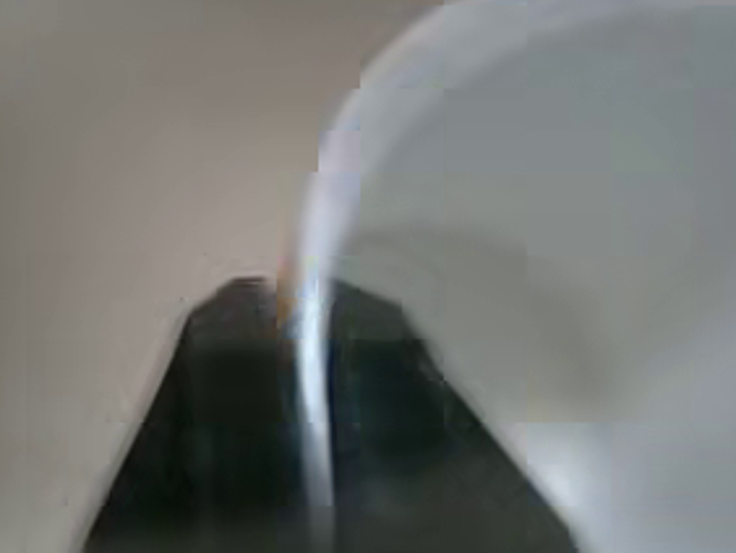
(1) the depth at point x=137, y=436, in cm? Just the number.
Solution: 7.1
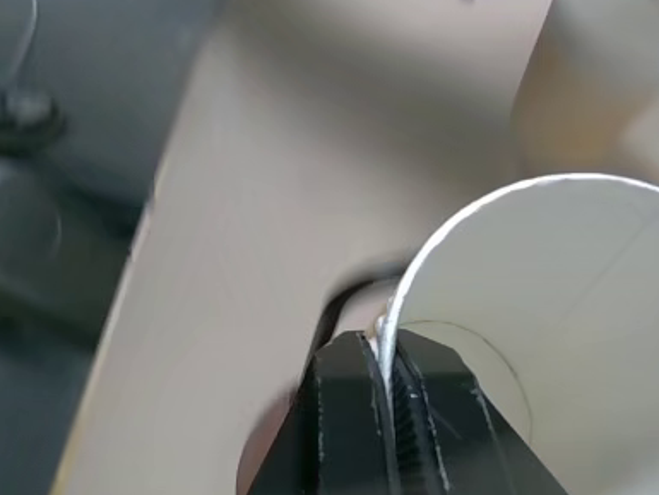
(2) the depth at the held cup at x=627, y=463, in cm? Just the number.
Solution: 12.4
